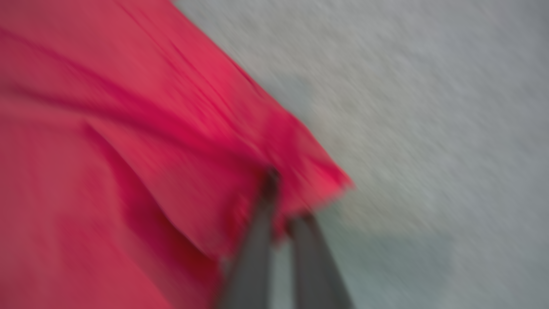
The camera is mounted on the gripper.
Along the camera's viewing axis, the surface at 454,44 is 79 mm out.
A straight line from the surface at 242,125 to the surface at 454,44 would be 89 mm long.
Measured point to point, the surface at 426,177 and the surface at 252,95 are 81 mm apart.
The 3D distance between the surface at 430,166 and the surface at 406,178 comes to 12 mm.
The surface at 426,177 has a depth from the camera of 89 mm.
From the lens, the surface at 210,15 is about 76 mm away.
